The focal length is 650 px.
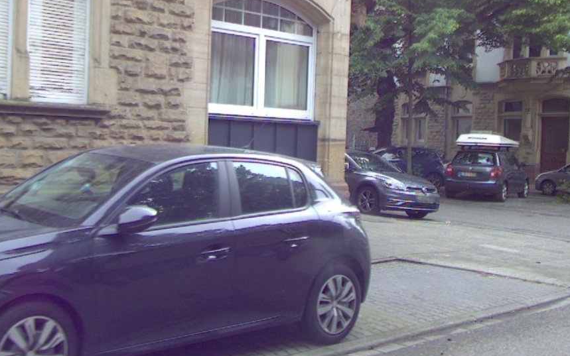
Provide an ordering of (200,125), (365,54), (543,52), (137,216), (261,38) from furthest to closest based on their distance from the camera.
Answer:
(543,52), (365,54), (261,38), (200,125), (137,216)

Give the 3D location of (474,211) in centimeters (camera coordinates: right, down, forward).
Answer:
(430, 72, 1641)

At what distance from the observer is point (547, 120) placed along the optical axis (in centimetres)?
3198

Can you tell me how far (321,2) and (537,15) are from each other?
11468mm

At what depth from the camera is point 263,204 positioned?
4.89m

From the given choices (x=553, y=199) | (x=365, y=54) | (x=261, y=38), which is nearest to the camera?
(x=261, y=38)

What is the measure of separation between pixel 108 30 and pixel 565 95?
90.1ft

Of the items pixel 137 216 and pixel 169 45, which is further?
pixel 169 45

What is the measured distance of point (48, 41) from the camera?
699cm

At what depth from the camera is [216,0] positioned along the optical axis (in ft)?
29.2

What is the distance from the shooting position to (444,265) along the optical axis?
28.0 feet

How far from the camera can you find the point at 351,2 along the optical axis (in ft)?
36.8

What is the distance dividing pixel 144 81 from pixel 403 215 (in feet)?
24.5

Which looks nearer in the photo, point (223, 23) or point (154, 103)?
point (154, 103)

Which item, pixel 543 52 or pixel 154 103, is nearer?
pixel 154 103

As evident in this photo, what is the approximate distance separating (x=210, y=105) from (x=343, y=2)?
2.92 metres

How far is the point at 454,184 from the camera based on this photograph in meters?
21.2

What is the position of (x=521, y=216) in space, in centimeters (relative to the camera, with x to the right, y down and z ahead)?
(505, 78, 1564)

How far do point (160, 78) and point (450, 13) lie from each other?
14273mm

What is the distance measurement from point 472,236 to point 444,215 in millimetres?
3804

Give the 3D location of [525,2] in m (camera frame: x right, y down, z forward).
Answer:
(6.50, -4.70, 19.53)

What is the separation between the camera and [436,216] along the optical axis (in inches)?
568

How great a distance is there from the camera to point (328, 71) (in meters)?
10.2
